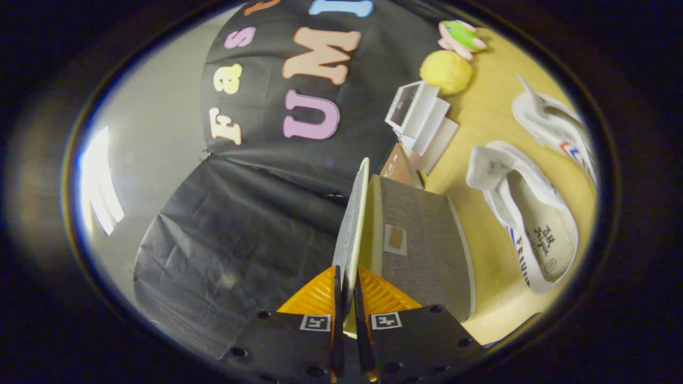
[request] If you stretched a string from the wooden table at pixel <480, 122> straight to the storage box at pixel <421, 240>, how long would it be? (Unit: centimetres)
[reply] I'd say 29.6 centimetres.
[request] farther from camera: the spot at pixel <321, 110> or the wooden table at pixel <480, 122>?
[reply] That would be the spot at pixel <321, 110>.
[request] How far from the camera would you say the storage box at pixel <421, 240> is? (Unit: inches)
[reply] It's roughly 8.0 inches from the lens.
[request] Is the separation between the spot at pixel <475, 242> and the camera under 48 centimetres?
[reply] yes
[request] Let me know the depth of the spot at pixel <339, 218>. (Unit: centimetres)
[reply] Around 97.7 centimetres.
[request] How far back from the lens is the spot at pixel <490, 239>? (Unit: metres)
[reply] 0.176 metres from the camera.
